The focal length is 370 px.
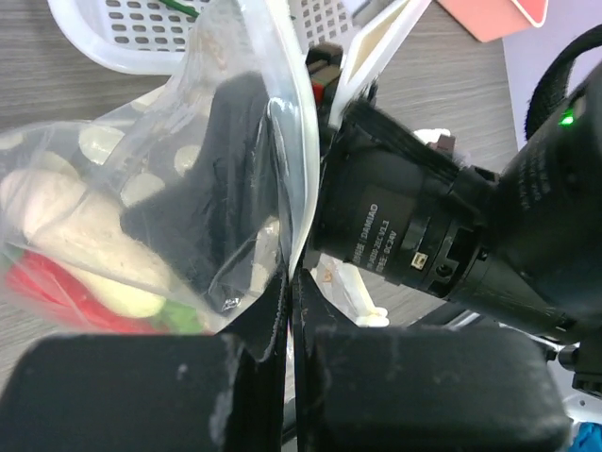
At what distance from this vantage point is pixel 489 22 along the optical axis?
1.741ft

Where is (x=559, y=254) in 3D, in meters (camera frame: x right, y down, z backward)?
(0.065, 0.007, -0.092)

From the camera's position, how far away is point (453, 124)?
544 millimetres

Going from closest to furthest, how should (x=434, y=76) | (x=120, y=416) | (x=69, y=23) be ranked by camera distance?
(x=120, y=416)
(x=69, y=23)
(x=434, y=76)

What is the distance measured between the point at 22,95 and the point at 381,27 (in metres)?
0.280

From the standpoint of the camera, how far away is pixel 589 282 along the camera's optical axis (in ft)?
0.289

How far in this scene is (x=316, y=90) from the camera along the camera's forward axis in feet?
0.402

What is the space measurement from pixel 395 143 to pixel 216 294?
0.330 feet

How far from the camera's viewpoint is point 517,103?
0.640 meters

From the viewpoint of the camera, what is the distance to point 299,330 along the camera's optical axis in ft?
0.277

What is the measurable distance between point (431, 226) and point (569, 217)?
4.8cm

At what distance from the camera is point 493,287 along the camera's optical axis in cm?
12.9

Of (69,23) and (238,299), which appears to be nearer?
(238,299)

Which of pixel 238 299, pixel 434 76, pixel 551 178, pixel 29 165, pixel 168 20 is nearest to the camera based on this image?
pixel 551 178

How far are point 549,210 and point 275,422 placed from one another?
0.081m

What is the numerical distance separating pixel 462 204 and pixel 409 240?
0.022 metres

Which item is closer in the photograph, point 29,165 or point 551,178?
point 551,178

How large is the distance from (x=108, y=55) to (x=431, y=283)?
207 mm

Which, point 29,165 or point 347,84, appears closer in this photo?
point 347,84

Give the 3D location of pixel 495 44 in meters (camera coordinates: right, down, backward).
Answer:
(0.322, -0.299, -0.607)

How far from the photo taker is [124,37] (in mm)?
301

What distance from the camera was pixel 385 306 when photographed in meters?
0.469

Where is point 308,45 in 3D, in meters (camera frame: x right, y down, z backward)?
(0.007, -0.187, -0.384)
